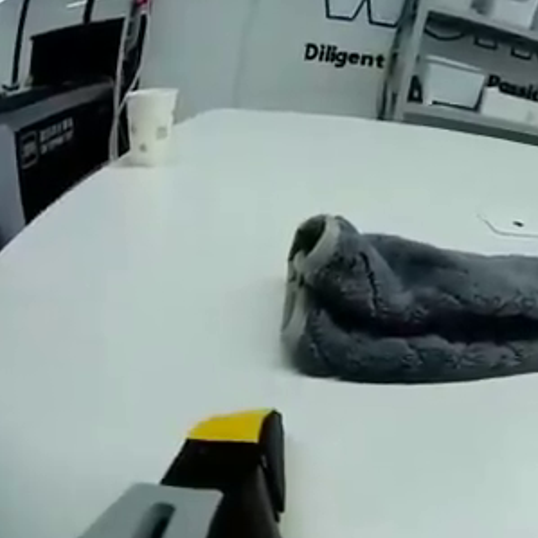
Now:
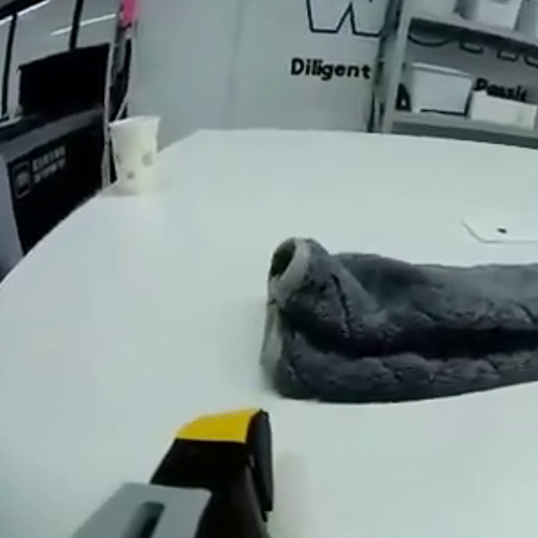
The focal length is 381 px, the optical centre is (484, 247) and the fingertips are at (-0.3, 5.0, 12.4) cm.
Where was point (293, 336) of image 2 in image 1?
[318, 313]
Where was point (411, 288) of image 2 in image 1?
[436, 272]
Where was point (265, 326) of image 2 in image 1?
[285, 304]
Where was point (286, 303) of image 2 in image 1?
[315, 278]
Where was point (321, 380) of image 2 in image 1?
[343, 359]
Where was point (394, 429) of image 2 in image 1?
[413, 411]
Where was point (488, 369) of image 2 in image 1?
[510, 356]
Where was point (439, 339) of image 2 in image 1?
[464, 323]
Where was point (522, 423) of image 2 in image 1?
out of view
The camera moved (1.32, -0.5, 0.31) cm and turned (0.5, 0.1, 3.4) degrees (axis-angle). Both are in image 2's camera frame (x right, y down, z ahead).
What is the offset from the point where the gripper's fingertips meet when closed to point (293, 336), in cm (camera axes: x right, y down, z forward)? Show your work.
Match in image 1: (318, 313)
Lens distortion: too large to triangulate
Depth by eye ≈ 15.1 cm
Right of the camera ≈ -8.5 cm
Down from the camera ≈ 4.0 cm
From the fingertips = (right, down, depth) - fingertips = (-8.5, 4.0, 15.1) - (-0.3, 5.0, 12.4) = (-8.2, -1.0, 2.7) cm
Between the fingers? no
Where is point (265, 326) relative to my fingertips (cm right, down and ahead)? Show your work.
Match in image 1: (285, 304)
Lens distortion: too large to triangulate
Depth by eye ≈ 17.7 cm
Right of the camera ≈ -11.8 cm
Down from the camera ≈ 4.3 cm
From the fingertips = (right, down, depth) - fingertips = (-11.8, 4.3, 17.7) - (-0.3, 5.0, 12.4) = (-11.5, -0.7, 5.3) cm
Between the fingers? no
